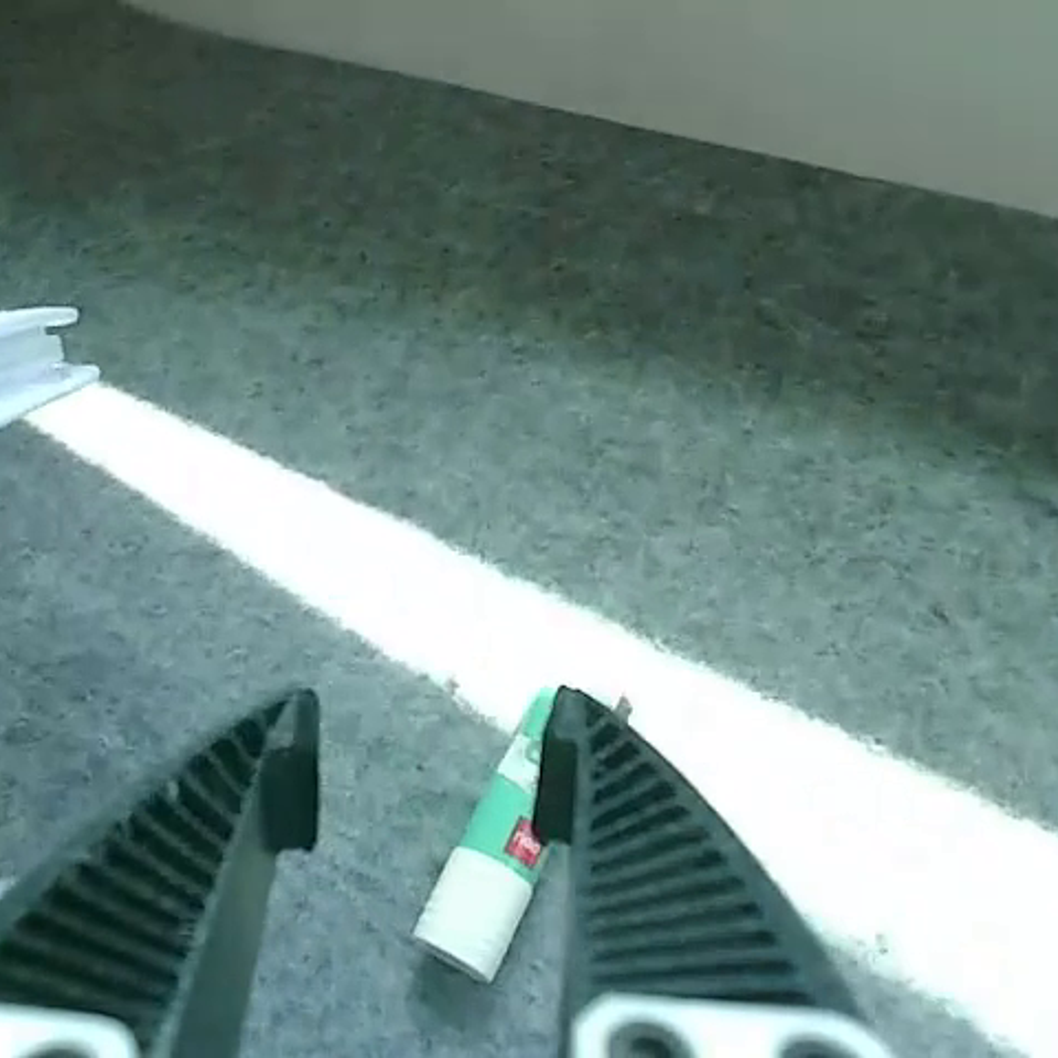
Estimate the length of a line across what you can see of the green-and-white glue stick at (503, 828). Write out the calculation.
Actual span ≈ 1.7 cm
Edge pixels: (471, 813), (543, 846)
Span in pixels = √((543 − 471)² + (846 − 813)²) = 79 px
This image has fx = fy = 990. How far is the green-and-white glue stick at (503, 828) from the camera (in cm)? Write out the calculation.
Depth = focal length × actual span ÷ span in pixels = 990 × 1.7 ÷ 79 = 21.3 cm
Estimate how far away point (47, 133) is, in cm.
46.0
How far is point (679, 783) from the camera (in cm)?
10.7
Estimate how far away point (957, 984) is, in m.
0.20
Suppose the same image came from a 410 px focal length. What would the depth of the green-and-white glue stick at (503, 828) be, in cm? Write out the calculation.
Depth = focal length × actual span ÷ span in pixels = 410 × 1.7 ÷ 79 = 8.8 cm
